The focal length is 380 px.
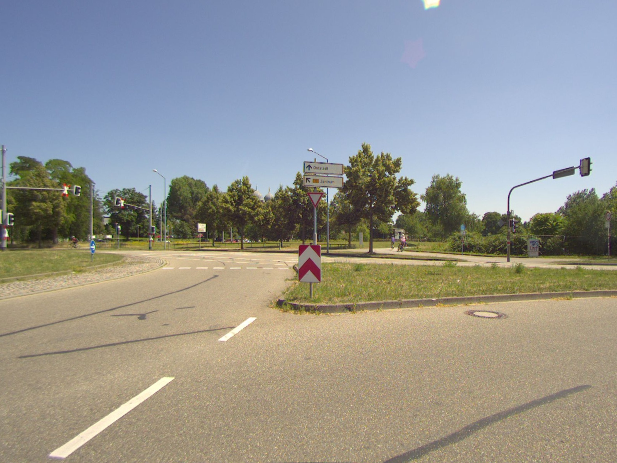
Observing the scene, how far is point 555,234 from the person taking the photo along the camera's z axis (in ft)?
113

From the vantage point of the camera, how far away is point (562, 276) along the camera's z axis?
11002 mm

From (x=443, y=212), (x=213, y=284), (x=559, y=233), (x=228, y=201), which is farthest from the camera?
(x=443, y=212)

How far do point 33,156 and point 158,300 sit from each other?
216 ft

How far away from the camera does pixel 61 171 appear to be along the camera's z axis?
59.8 m

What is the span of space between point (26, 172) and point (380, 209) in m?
53.3

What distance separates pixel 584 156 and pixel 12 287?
26.5 meters

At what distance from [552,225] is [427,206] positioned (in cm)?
2595

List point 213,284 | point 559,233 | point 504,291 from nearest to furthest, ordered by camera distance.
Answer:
point 504,291 → point 213,284 → point 559,233

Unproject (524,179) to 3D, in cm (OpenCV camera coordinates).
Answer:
(1504, -345, 2613)

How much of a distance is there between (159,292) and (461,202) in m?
59.5

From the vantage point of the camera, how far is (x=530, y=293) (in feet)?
30.1

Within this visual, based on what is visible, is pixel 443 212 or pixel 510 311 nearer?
pixel 510 311

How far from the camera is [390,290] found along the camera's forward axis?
8467 mm

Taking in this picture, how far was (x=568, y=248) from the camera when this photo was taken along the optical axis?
3363cm

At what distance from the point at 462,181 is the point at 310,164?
48.6m

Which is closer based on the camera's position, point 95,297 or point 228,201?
point 95,297

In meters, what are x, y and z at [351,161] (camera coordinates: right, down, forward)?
(4.08, -6.32, 35.90)

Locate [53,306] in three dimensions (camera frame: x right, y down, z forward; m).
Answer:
(-5.04, 1.42, 7.59)

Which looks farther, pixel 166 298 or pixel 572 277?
pixel 572 277

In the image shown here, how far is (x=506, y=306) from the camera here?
775 cm

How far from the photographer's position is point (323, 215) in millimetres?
43486

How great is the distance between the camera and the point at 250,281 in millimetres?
11622
